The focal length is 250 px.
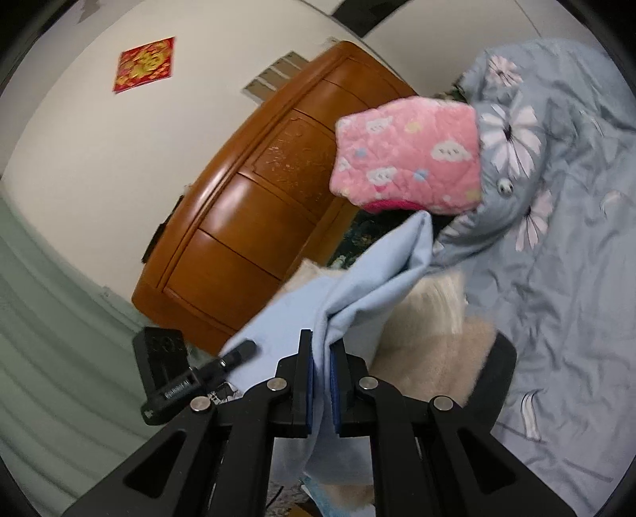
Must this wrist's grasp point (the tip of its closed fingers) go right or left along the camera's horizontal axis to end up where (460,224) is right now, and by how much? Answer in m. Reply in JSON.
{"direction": "right", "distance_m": 0.286}

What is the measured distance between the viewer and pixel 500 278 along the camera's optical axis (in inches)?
13.86

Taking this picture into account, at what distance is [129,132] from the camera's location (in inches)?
29.05

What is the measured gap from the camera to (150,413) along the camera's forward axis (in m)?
0.18

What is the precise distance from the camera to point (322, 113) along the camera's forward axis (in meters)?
0.93

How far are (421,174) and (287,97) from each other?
2.718ft

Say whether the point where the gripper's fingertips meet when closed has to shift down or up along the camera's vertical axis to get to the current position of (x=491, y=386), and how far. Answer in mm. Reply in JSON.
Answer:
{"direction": "down", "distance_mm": 73}

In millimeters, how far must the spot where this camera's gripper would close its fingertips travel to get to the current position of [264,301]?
873

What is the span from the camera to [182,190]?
0.90 meters

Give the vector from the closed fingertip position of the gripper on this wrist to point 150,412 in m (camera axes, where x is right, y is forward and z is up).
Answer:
(-0.174, 0.049, -0.110)

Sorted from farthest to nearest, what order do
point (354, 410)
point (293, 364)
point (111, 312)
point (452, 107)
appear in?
1. point (111, 312)
2. point (452, 107)
3. point (293, 364)
4. point (354, 410)

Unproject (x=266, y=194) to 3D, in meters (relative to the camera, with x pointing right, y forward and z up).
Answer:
(-0.194, 0.910, 0.305)

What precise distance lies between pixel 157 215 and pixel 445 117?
1.08 metres

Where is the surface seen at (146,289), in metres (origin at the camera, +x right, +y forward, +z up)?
(-0.681, 0.806, -0.071)

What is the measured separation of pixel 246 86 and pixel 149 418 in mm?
1327

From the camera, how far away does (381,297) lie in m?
0.10

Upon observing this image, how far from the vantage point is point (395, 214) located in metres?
0.80

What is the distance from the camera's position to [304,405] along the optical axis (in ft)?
0.23

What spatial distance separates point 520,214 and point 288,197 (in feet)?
2.66

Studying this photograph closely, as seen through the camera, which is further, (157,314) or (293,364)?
(157,314)

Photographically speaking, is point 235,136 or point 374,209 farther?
point 235,136

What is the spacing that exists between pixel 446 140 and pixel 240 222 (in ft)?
2.48

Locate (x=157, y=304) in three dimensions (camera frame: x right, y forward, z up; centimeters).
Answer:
(-64.0, 82.5, -13.3)

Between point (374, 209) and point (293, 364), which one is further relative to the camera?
point (374, 209)

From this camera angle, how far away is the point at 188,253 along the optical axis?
84.6 cm

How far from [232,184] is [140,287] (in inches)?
22.12

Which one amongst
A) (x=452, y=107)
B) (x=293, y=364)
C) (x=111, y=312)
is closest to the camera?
(x=293, y=364)
